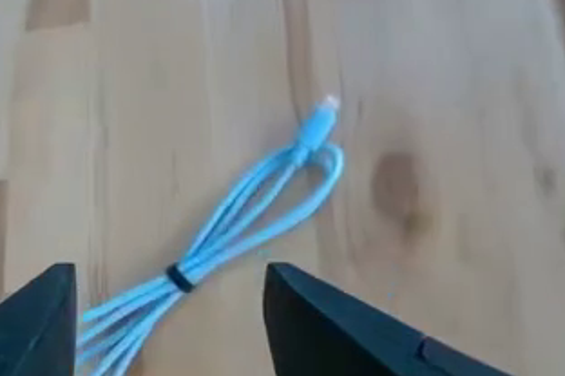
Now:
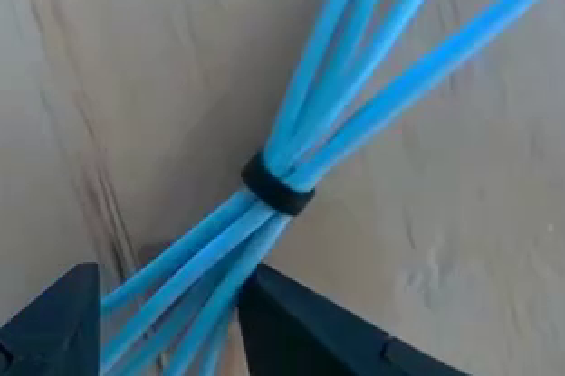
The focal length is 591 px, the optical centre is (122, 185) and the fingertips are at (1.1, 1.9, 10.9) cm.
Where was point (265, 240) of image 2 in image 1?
[170, 300]
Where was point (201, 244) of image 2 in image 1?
[135, 297]
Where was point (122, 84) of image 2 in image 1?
[123, 230]
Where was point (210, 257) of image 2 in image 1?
[138, 303]
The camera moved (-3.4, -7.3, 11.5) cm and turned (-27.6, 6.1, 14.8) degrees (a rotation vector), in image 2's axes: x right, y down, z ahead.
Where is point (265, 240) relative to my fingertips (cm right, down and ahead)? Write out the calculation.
Same point in image 1: (170, 300)
Lens distortion: small
Without the rotation = (170, 300) rotated by (27.6, -6.1, -14.8) degrees = (97, 4)
Parallax in y = 4 - 240 = -236 px
Pixels from centre = 4 - 185 = -181 px
Depth = (focal length * move down - pixels from centre * move ahead) / parallax = (591 * (-7.3) - (-181) * 11.5) / (-236) = (-4314.3 - (-2081.5)) / (-236) = -2232.8 / (-236) = 9.5 cm
Right of the camera = (x - centre x) * depth / focal length = (265 - 122) * 9.5 / 591 = 2.3 cm
Down from the camera = (y - centre y) * depth / focal length = (240 - 185) * 9.5 / 591 = 0.9 cm
From the fingertips = (right, down, depth) - fingertips = (2.3, 0.9, 9.5) - (1.1, 1.9, 10.9) = (1.2, -1.0, -1.4) cm
Is that point where the fingertips would close? maybe
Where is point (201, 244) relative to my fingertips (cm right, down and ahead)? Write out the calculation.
Same point in image 1: (135, 297)
Lens distortion: small
Without the rotation = (135, 297) rotated by (27.6, -6.1, -14.8) degrees = (62, 10)
Parallax in y = 10 - 244 = -234 px
Pixels from centre = 10 - 185 = -175 px
Depth = (focal length * move down - pixels from centre * move ahead) / parallax = (591 * (-7.3) - (-175) * 11.5) / (-234) = (-4314.3 - (-2012.5)) / (-234) = -2301.8 / (-234) = 9.8 cm
Right of the camera = (x - centre x) * depth / focal length = (201 - 122) * 9.8 / 591 = 1.3 cm
Down from the camera = (y - centre y) * depth / focal length = (244 - 185) * 9.8 / 591 = 1.0 cm
From the fingertips = (right, down, depth) - fingertips = (1.3, 1.0, 9.8) - (1.1, 1.9, 10.9) = (0.2, -0.9, -1.1) cm
Is that point where the fingertips would close? maybe
